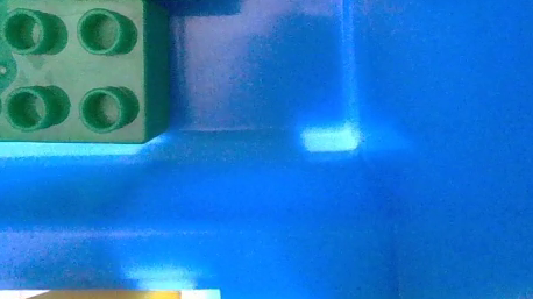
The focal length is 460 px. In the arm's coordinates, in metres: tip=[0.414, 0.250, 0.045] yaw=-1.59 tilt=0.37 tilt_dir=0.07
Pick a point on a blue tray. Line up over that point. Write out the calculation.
Blue tray: pixel (335, 133)
Going straight down, the gripper lands at: (276, 272)
Gap right in the picture ≈ 0.013 m
Gap up in the picture ≈ 0.026 m
Picture right, in the arm's axes = (cos(yaw), sin(yaw)) = (cos(-1.59), sin(-1.59)) = (-0.019, -1.000)
Picture up, in the arm's axes = (-sin(yaw), cos(yaw)) = (1.000, -0.019)
Move = gap right × picture right + gap up × picture up = 0.013 × (-0.019, -1.000) + 0.026 × (1.000, -0.019) = (0.026, -0.013) m
New position = tip + move = (0.414, 0.250) + (0.026, -0.013) = (0.440, 0.237) m
Distance to move = √(0.026² + (-0.013)²) = 0.029 m
Lined up already (within 0.02 m)? 0.029 ≥ 0.02, so no
